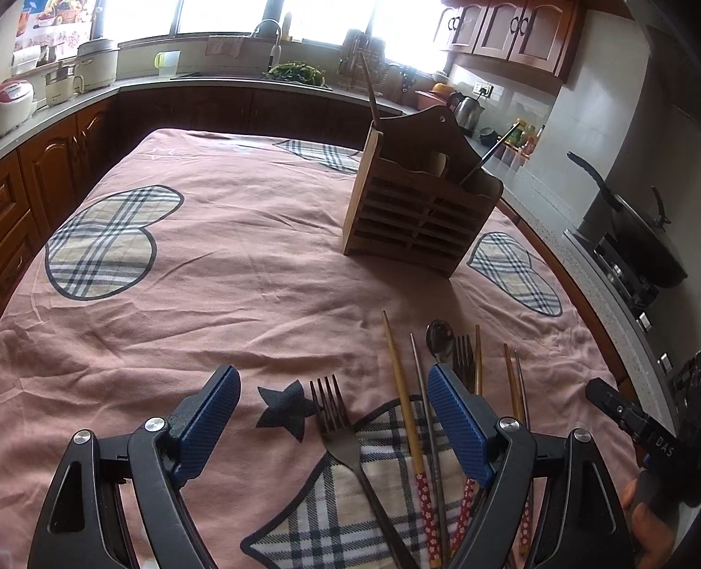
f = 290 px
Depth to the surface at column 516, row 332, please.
30.8 centimeters.

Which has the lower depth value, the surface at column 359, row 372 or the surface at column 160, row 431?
The surface at column 160, row 431.

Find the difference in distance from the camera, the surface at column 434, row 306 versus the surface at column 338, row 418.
11.5 centimeters.

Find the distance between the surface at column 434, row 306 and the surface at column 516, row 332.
12.1 centimeters.

